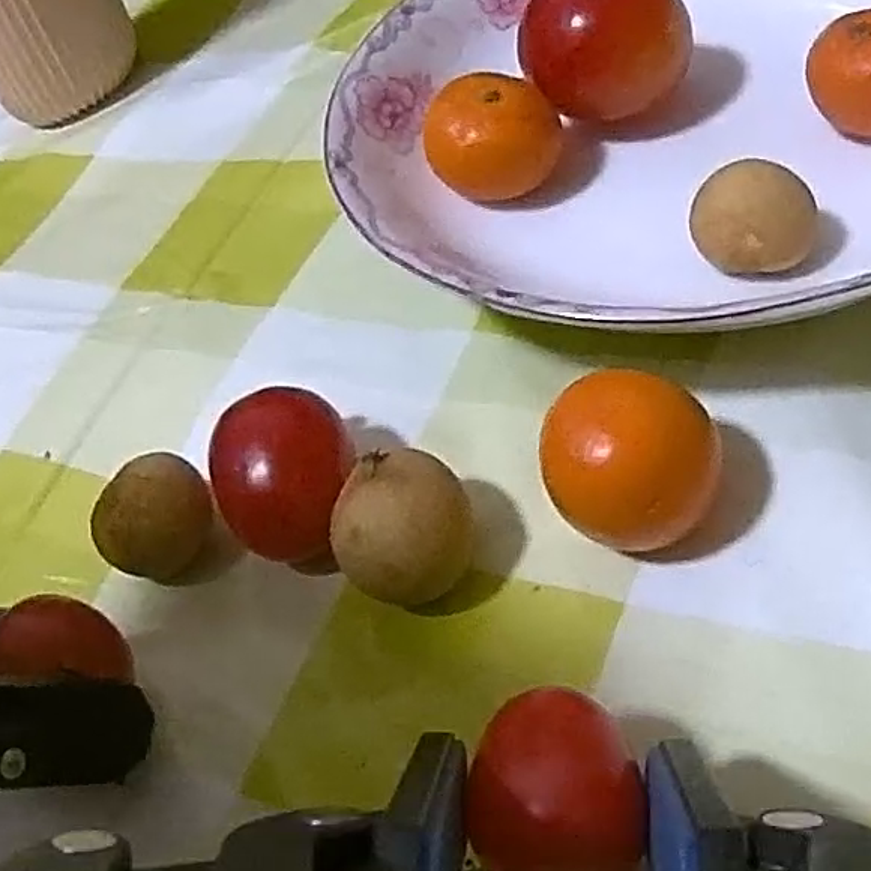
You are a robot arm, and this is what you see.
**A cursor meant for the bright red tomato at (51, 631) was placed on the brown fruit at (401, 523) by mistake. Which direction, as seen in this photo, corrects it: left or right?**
left

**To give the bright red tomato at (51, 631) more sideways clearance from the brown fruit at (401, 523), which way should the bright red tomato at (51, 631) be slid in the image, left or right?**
left

